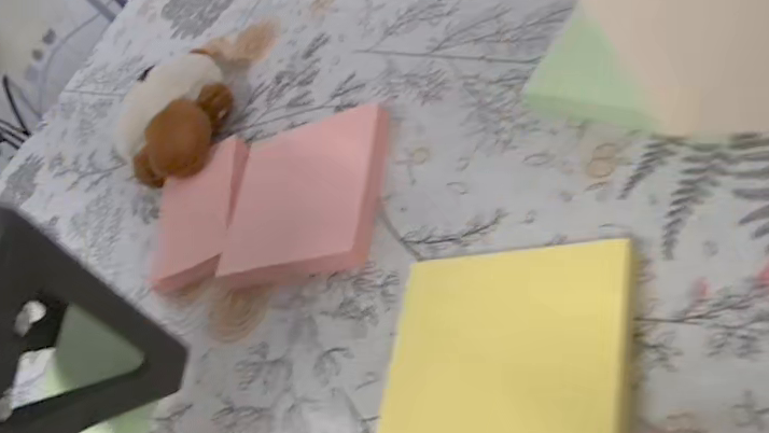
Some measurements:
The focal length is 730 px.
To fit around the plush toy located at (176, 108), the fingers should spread 7.4 cm.
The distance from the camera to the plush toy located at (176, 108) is 40.3 cm.
